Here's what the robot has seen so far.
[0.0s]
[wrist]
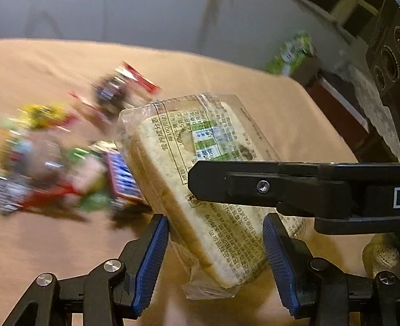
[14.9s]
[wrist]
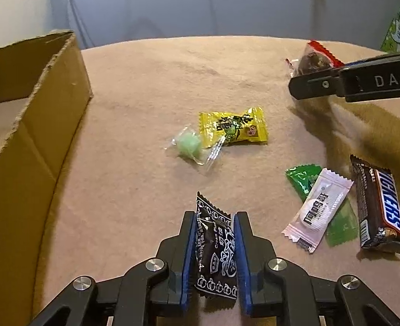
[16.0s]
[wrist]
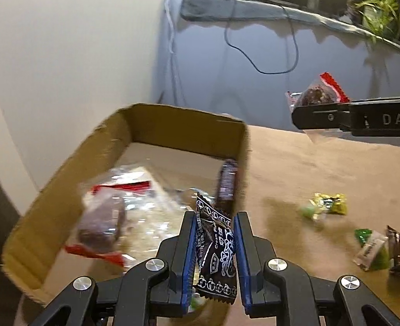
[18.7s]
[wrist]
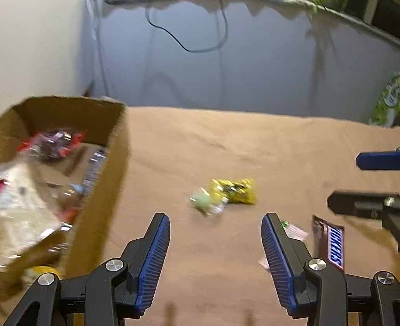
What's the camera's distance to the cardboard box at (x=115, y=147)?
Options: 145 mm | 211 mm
211 mm
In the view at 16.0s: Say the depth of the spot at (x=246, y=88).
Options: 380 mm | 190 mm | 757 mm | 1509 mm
757 mm
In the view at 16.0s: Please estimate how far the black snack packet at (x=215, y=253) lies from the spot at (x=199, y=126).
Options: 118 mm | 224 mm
224 mm
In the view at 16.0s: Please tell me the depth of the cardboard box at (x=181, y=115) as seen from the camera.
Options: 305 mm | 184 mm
305 mm
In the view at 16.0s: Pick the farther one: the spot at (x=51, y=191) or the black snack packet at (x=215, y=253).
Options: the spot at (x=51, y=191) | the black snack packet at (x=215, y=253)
the spot at (x=51, y=191)
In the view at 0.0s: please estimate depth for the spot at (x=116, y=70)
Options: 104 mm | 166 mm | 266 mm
266 mm
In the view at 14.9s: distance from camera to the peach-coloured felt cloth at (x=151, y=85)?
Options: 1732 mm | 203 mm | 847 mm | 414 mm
203 mm
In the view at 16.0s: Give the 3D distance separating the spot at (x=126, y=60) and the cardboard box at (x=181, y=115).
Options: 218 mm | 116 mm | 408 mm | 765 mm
218 mm
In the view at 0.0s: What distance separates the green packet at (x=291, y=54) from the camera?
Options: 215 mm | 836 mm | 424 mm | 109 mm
836 mm
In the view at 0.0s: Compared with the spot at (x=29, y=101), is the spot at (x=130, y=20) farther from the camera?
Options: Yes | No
Yes
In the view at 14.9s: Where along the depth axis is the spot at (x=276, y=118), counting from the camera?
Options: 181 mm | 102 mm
181 mm
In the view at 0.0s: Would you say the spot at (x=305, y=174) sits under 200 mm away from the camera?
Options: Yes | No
Yes
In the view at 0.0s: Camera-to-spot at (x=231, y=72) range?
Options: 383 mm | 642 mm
383 mm
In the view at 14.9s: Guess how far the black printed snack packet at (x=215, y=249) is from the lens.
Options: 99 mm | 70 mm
99 mm
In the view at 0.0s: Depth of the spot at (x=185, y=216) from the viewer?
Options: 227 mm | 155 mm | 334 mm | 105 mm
105 mm
